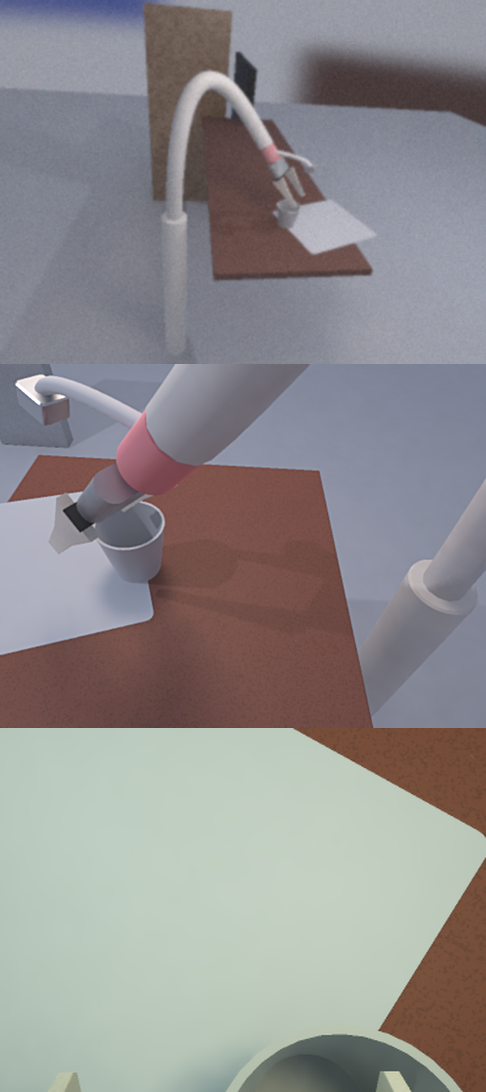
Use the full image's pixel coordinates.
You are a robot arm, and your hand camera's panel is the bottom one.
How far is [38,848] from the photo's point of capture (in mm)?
233

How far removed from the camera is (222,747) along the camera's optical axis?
0.821ft

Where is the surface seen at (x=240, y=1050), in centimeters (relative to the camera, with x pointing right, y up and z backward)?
(-0.2, -7.1, -20.6)

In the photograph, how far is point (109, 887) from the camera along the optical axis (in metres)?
0.227

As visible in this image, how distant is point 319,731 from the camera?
0.254 metres

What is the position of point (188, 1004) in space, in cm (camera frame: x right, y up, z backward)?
(-2.9, -5.0, -21.1)

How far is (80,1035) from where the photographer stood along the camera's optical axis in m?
0.207

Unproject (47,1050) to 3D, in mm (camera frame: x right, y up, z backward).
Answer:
(-102, -73, -205)

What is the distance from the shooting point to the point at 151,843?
23.4 cm

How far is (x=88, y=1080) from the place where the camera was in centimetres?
20.1

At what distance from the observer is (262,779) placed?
244 mm

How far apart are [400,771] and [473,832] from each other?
53 mm

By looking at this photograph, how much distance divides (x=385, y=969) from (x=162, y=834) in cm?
14.3

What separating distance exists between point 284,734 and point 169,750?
0.236ft

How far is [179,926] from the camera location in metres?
0.222
